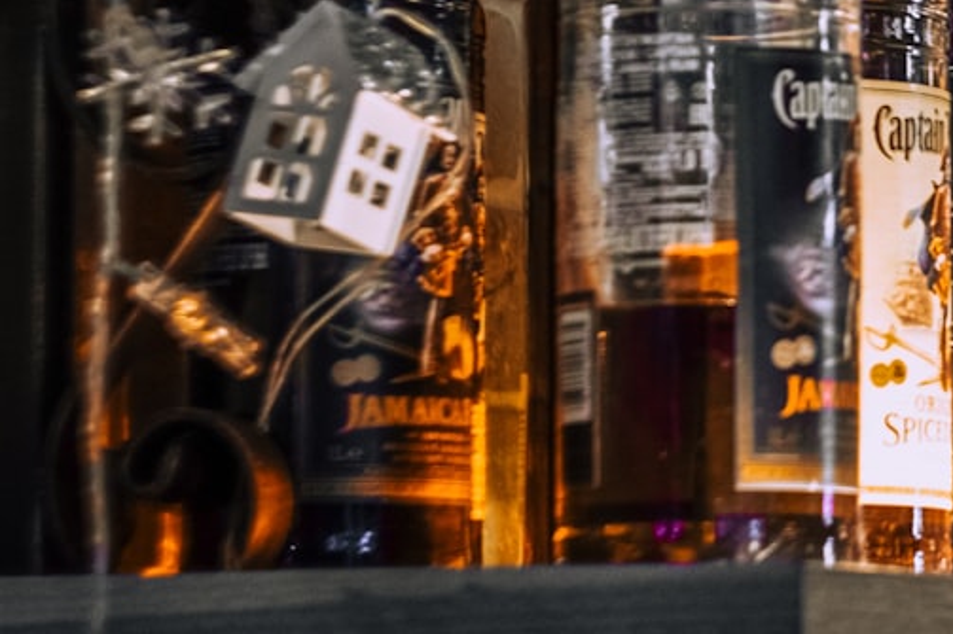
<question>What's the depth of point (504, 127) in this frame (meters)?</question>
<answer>About 1.84 m from the camera.</answer>
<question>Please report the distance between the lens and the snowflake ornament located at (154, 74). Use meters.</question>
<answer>1.56 m.</answer>
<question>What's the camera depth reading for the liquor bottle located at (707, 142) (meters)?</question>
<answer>About 1.54 m from the camera.</answer>
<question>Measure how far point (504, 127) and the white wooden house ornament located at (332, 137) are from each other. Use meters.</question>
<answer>It comes to 0.32 m.</answer>
